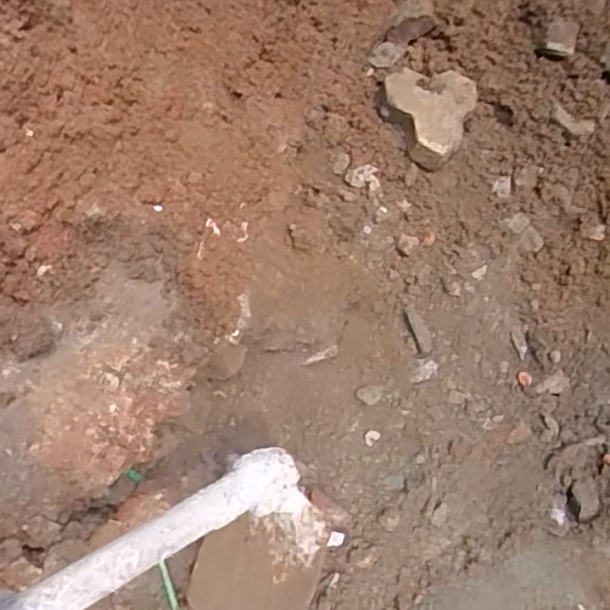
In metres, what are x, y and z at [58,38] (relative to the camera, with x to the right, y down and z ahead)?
(-0.424, -0.456, 1.085)

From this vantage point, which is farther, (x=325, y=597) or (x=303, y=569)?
(x=325, y=597)

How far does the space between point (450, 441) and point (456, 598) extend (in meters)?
0.23

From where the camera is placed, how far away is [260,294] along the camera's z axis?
0.91 metres

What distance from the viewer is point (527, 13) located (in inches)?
43.65

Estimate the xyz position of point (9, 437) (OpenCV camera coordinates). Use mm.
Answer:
(-380, 171, 789)

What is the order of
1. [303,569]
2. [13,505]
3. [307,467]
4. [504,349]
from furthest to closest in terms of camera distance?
[504,349], [307,467], [13,505], [303,569]

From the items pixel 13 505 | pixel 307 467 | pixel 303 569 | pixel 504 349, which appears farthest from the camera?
pixel 504 349

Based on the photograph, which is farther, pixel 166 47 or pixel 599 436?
pixel 166 47

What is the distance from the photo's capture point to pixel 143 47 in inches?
45.17

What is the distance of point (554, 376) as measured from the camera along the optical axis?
104.4 cm

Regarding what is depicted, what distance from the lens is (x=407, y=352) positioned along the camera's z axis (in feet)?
3.36

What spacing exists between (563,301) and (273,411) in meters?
0.56

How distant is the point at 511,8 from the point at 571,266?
1.561ft

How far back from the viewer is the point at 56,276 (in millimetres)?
915

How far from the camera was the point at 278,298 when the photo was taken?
925mm

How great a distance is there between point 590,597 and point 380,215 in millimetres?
670

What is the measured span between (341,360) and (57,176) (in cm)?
52.1

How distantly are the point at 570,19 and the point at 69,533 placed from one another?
1.14 m

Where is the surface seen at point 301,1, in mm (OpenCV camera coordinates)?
(-6, -582, 1203)

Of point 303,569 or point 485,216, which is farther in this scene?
point 485,216

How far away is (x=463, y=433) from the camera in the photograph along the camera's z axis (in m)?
0.97

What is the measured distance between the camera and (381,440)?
97.5 centimetres
